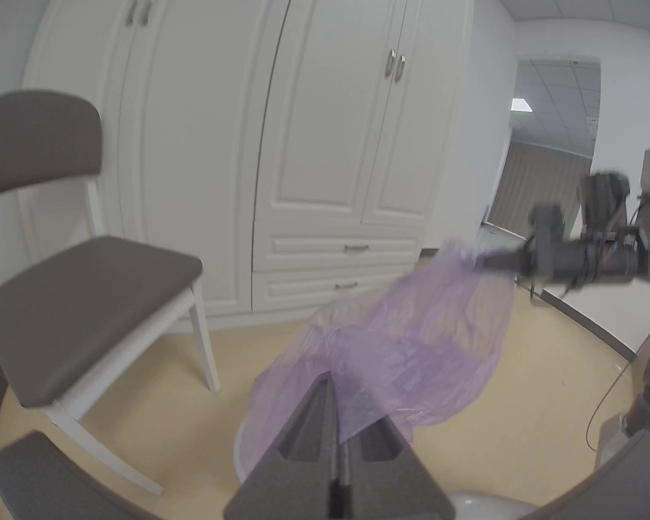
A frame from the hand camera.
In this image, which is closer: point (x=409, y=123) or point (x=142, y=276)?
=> point (x=142, y=276)
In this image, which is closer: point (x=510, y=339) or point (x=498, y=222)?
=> point (x=510, y=339)
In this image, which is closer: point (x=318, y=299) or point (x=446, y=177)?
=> point (x=318, y=299)
